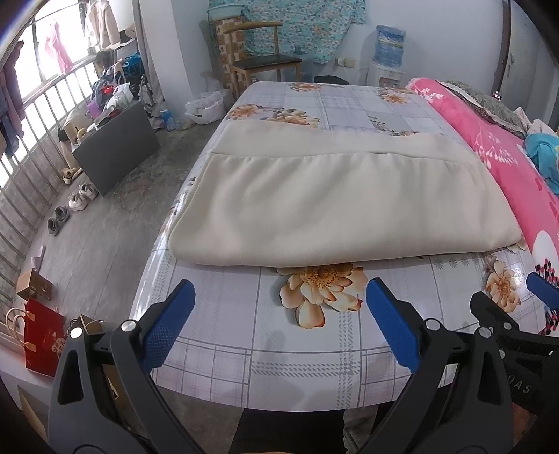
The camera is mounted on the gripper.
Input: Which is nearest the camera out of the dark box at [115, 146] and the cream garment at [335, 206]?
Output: cream garment
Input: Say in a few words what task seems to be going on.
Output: Folding or laying out a garment
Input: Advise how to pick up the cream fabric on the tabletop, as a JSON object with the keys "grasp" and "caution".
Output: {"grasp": "pinch two corners along one edge", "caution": "lift slowly so it doesn't bunch up"}
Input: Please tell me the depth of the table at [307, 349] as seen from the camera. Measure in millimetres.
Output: 167
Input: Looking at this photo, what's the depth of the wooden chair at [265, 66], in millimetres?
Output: 1061
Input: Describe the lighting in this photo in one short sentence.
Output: Daylight comes in from the upper left, where the background is overly bright.
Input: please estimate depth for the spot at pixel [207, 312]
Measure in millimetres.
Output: 192
